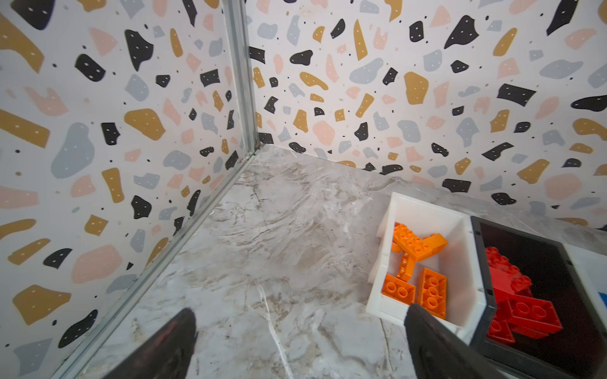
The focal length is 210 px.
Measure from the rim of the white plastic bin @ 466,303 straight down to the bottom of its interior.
around 74 mm
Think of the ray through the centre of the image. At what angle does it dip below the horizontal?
around 43°
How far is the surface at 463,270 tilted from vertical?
around 0°
